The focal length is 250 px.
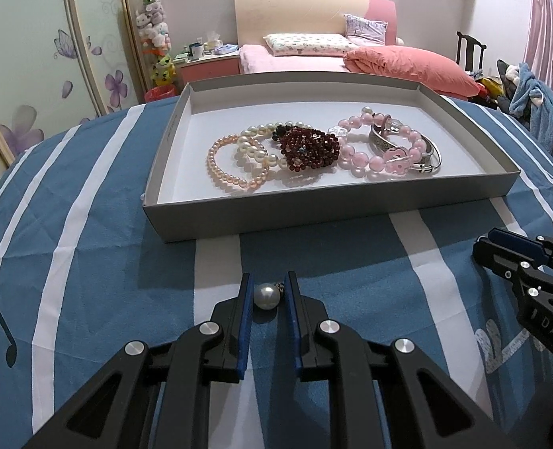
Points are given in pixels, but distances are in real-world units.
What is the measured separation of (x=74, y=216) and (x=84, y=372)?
13.4cm

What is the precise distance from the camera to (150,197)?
0.422 ft

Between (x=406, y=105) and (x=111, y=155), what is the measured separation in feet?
1.232

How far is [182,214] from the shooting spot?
12.6cm

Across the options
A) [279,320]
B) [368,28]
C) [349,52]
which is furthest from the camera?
[368,28]

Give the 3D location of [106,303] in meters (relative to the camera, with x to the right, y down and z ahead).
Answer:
(-0.102, 0.048, 0.117)

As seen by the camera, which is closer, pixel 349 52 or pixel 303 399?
pixel 303 399

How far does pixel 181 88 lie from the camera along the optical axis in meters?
1.646

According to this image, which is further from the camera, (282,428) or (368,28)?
(368,28)

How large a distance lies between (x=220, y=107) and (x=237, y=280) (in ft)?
0.698

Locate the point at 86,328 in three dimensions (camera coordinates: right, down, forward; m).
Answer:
(-0.113, 0.064, 0.105)

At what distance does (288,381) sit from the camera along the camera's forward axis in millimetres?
97

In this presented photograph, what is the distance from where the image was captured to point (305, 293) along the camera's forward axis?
125mm

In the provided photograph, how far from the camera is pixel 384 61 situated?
883 millimetres

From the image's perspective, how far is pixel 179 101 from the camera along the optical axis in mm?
208

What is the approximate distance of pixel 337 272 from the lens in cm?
13.3

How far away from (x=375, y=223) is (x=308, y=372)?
0.115 m

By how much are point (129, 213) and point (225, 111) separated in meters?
0.159

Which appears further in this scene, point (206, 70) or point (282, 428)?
point (206, 70)

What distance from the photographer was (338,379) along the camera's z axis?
0.054 meters

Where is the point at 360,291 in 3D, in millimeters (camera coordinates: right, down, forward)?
(46, 37, 125)

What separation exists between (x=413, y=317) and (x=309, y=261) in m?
0.069

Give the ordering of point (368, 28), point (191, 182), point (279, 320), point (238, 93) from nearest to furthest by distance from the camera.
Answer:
1. point (279, 320)
2. point (191, 182)
3. point (238, 93)
4. point (368, 28)
